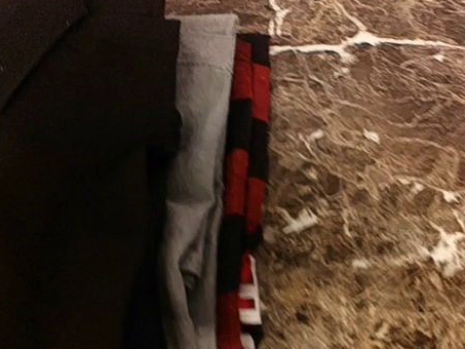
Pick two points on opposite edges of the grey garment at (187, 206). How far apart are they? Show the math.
Actual span ~ 2.7 cm
Endpoints: (166, 205), (220, 208)
Span in the image = sqrt((220 - 166)**2 + (208 - 205)**2) = 54 px
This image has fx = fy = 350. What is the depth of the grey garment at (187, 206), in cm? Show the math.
Distance from the camera = focal length * actual span / span in the image = 350 * 2.7 / 54 = 17.5 cm
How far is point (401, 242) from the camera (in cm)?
19.5
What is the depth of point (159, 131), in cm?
16.2
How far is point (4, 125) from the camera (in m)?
0.141
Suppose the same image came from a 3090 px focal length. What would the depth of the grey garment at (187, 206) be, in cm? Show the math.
Distance from the camera = focal length * actual span / span in the image = 3090 * 2.7 / 54 = 154.5 cm
